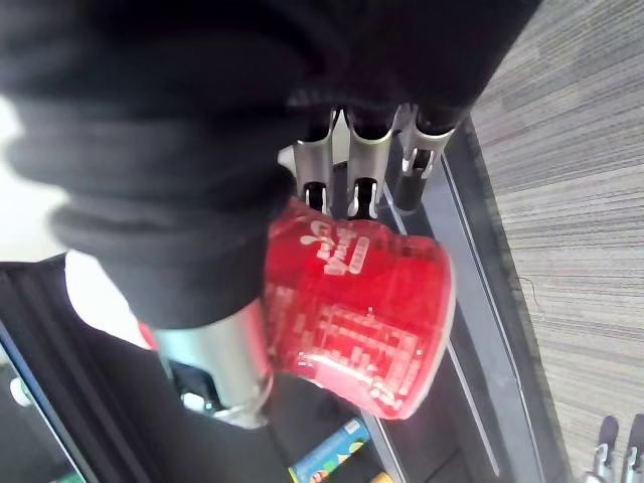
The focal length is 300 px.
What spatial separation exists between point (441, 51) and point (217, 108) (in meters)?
0.051

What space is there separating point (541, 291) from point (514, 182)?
10.81 inches

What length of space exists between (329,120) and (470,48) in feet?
0.223

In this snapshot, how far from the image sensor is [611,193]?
1.794ft

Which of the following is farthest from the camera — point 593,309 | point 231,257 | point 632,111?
point 593,309

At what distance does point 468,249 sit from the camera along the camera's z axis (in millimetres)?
690

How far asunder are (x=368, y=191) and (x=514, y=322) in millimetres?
843

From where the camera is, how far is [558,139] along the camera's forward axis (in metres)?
0.575

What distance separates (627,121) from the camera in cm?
48.8

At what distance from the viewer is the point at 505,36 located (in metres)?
0.067

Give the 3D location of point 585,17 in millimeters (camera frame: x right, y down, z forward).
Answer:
(434, -376, 470)

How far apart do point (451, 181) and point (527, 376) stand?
577mm

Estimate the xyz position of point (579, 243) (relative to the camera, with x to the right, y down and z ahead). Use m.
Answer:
(0.546, -0.022, 0.623)

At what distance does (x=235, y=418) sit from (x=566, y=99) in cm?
73.2

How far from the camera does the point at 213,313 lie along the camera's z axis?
0.067 metres

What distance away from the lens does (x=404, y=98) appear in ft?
0.255

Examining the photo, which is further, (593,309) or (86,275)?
(593,309)

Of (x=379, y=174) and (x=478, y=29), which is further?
(x=379, y=174)

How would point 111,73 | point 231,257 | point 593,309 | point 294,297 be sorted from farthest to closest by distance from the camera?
point 593,309
point 294,297
point 231,257
point 111,73

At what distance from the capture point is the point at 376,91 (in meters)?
0.073

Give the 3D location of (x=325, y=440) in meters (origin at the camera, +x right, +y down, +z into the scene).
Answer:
(0.026, 0.389, 0.638)

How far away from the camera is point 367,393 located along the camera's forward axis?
0.303ft

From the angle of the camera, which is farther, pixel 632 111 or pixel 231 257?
pixel 632 111
